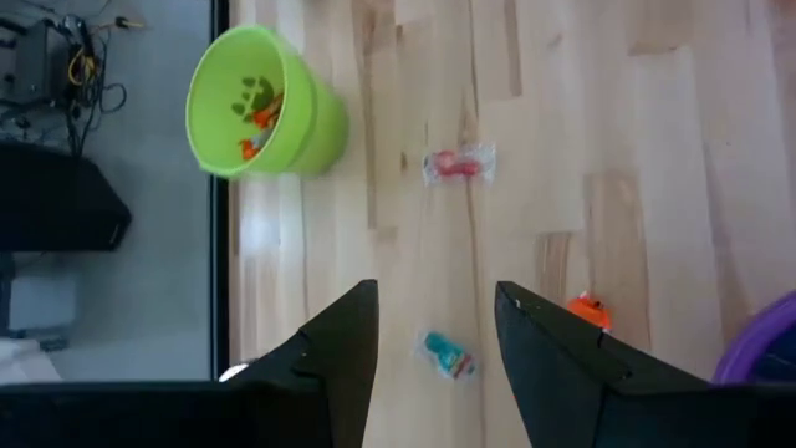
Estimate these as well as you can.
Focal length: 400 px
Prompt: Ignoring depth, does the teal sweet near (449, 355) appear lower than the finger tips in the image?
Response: yes

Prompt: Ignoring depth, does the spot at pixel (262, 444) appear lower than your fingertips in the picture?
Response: yes

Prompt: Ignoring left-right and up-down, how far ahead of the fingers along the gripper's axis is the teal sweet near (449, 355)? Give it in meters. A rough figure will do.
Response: 0.23 m

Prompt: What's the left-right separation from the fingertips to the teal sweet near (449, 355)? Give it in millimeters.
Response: right: 35 mm

